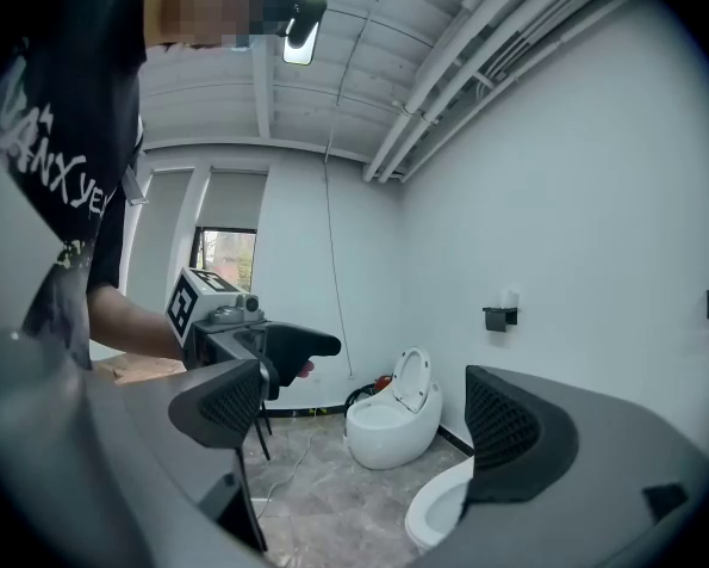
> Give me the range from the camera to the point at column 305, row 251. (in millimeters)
1640
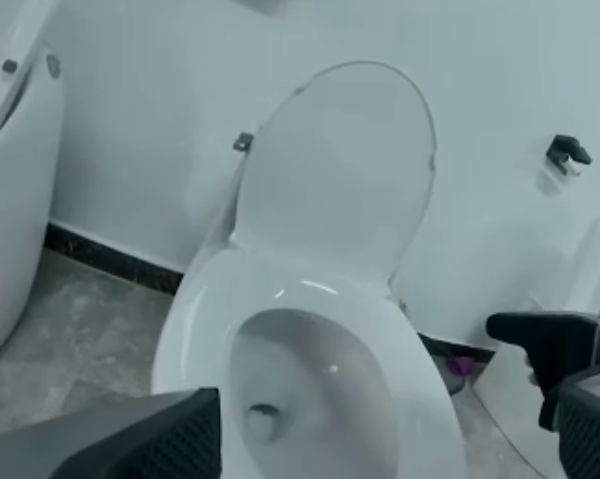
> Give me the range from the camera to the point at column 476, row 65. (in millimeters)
665
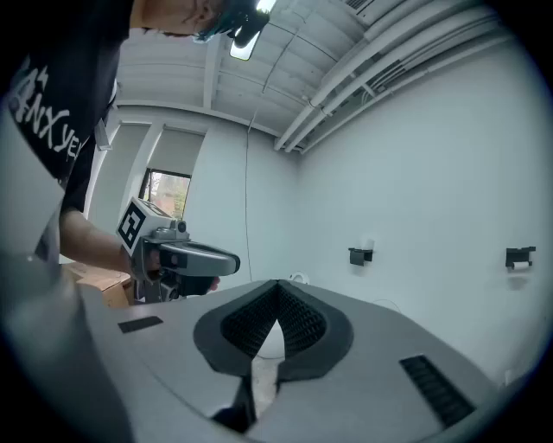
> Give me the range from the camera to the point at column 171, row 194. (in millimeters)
1470
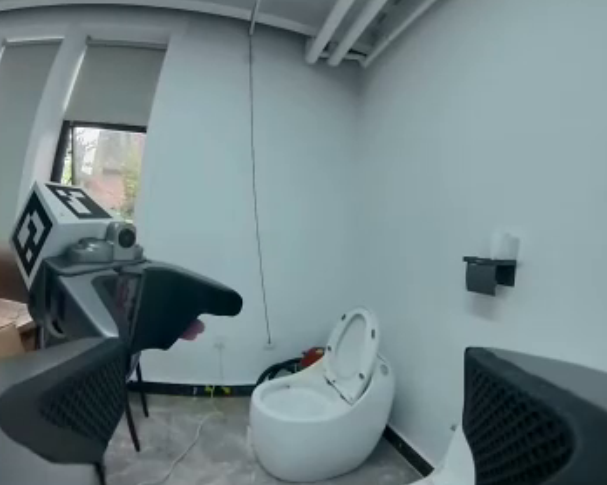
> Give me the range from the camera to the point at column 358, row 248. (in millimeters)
1870
